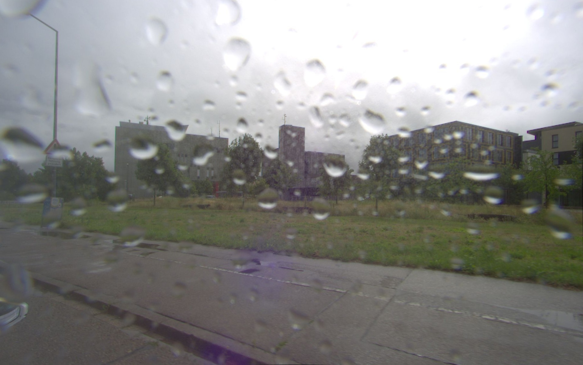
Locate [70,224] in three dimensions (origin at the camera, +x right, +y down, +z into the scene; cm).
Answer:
(-935, 148, 1261)

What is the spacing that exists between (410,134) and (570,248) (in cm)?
6455

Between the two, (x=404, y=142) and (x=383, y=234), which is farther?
(x=404, y=142)

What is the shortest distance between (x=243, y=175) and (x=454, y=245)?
19932 millimetres

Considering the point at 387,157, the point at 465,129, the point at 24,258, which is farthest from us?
the point at 465,129

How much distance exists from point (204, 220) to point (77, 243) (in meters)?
7.71

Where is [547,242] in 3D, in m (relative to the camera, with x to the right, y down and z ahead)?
(8.08, 1.65, 9.43)

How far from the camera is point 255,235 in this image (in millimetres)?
10153

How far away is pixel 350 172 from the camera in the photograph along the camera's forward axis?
37.1 meters

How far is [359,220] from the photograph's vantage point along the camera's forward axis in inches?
675

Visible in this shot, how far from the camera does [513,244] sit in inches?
346

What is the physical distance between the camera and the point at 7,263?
6088 mm

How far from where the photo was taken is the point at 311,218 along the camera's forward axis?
1931 centimetres

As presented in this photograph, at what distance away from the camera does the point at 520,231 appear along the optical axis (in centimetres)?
1265

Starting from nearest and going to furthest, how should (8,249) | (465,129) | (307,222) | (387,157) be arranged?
(8,249) → (307,222) → (387,157) → (465,129)

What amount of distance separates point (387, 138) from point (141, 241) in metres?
16.5

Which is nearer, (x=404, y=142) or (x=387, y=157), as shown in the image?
(x=387, y=157)

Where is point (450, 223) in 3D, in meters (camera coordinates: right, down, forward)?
(8.77, 1.85, 16.51)

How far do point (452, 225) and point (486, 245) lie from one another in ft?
23.7

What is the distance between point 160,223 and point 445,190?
3479cm

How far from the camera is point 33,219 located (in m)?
14.5

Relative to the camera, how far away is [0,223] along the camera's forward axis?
1396 centimetres

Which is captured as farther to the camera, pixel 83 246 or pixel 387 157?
pixel 387 157
